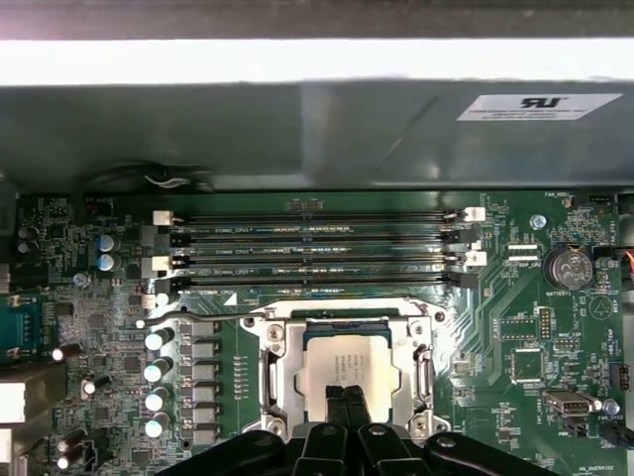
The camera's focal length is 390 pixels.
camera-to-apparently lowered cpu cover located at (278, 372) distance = 18.6 centimetres
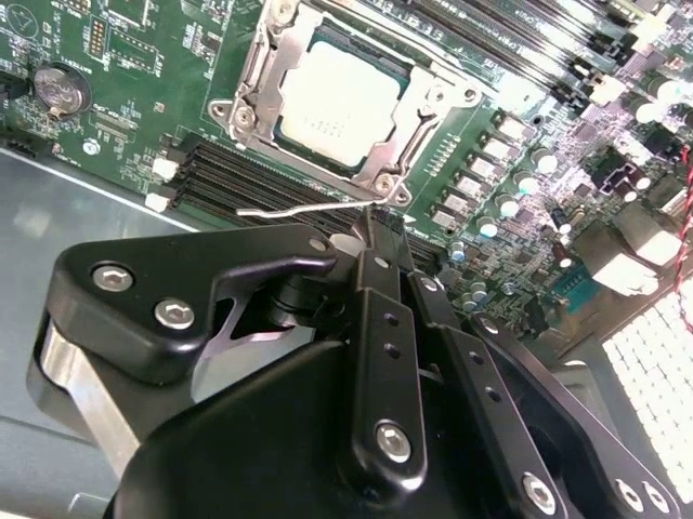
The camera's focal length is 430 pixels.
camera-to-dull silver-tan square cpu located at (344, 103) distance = 17.7 centimetres
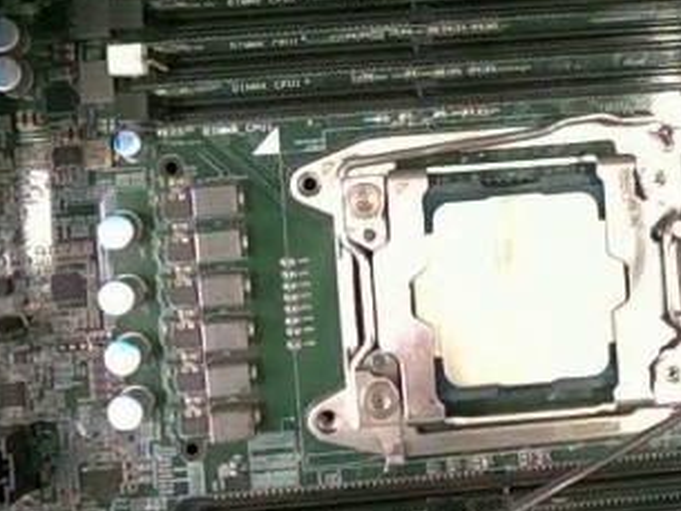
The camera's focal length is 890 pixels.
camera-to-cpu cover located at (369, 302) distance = 20.7 centimetres
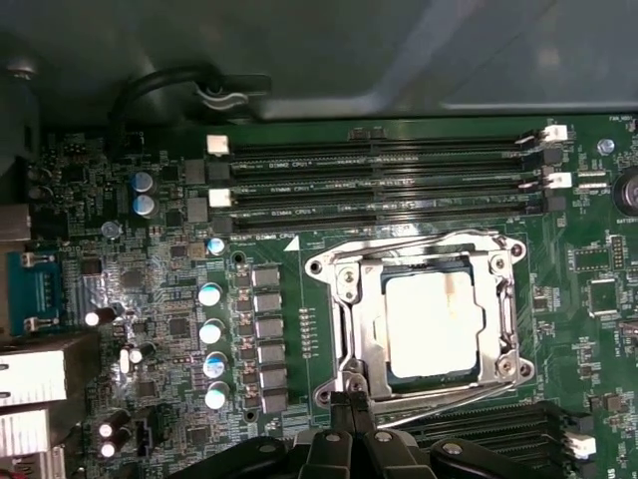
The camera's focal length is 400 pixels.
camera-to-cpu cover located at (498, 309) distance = 17.6 centimetres
